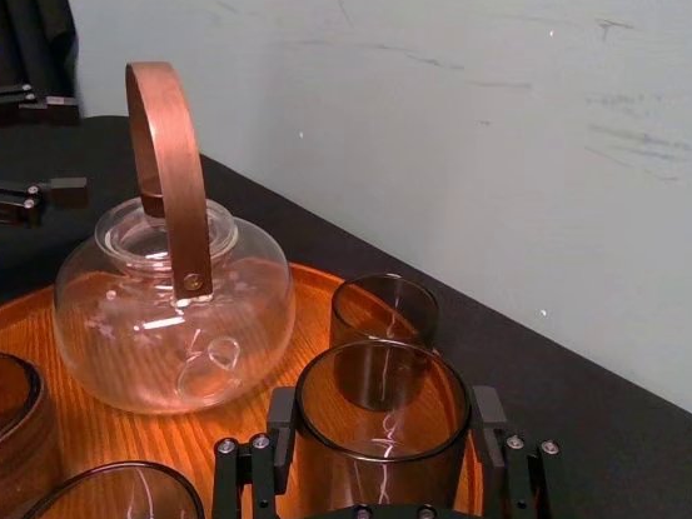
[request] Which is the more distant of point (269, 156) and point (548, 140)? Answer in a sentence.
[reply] Comparing how far point (269, 156) and point (548, 140) are from the camera, the farther is point (269, 156).
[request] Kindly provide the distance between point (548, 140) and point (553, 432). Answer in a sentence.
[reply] The actual distance between point (548, 140) and point (553, 432) is close to 194mm.
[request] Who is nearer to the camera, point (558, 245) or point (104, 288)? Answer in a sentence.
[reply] Depth-wise, of point (558, 245) and point (104, 288), the nearer is point (104, 288).
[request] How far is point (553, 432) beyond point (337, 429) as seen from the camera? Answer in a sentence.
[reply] How much farther point (553, 432) is than point (337, 429) from the camera: 94mm.
